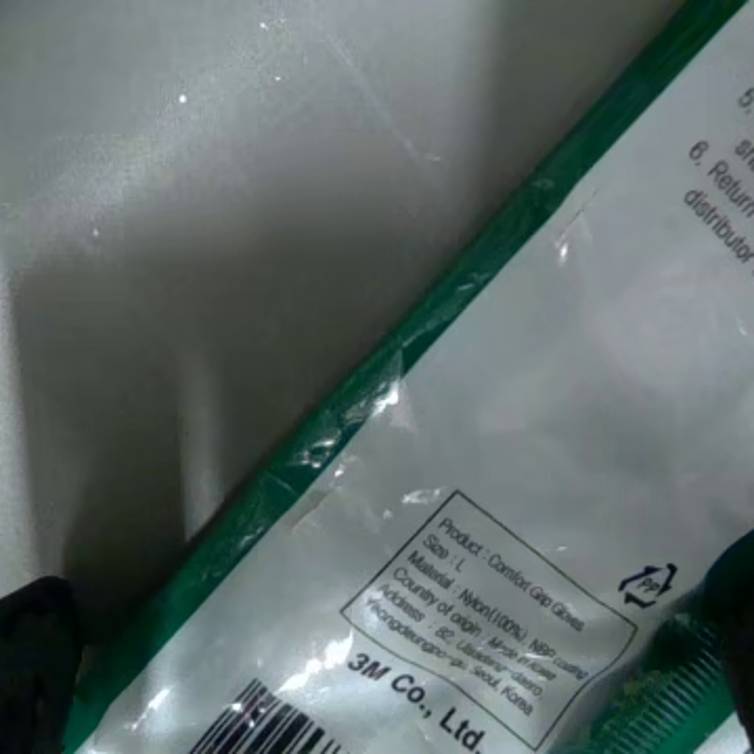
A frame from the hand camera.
Tell me the sideways distance I'd have to cover to line up with the barcode at x=262, y=713. Answer in a sentence. Answer: Lining my fingers up with the barcode at x=262, y=713 takes a sideways move of 1.8 centimeters left.
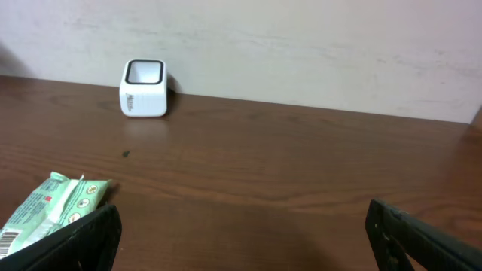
Tell me the sideways distance I'd have to cover to line up with the pale green packet at x=65, y=198. Answer in a sentence. Answer: Lining my fingers up with the pale green packet at x=65, y=198 takes a sideways move of 19.2 centimeters left.
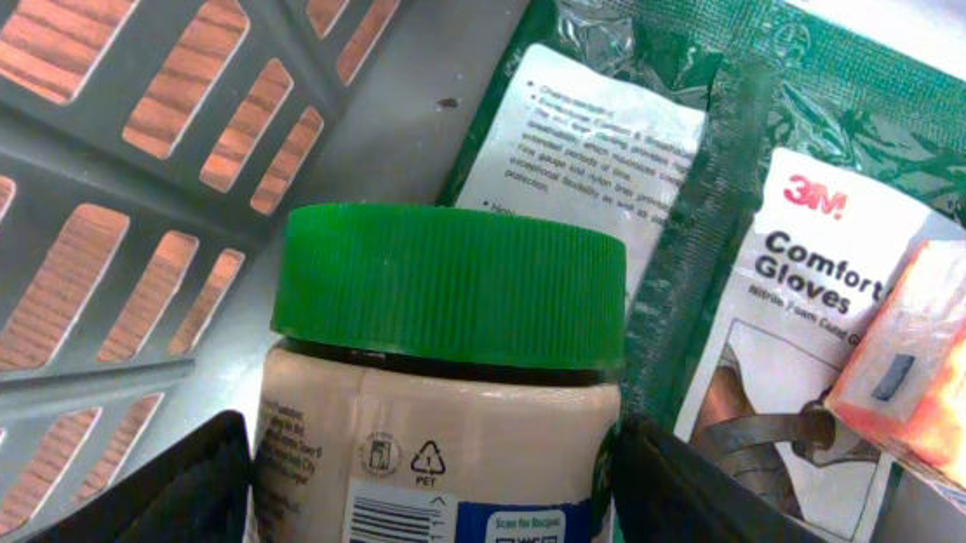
Tell me the sideways distance I'd have to cover to line up with the barcode at x=399, y=522. Answer in a sentence. Answer: Lining my fingers up with the barcode at x=399, y=522 takes a sideways move of 0.2 centimeters left.
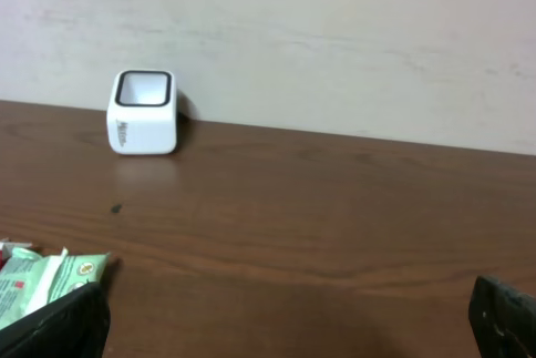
Tell me the sideways distance I'd have to cover to line up with the green packet at x=35, y=277. Answer in a sentence. Answer: Lining my fingers up with the green packet at x=35, y=277 takes a sideways move of 18.7 centimeters left.
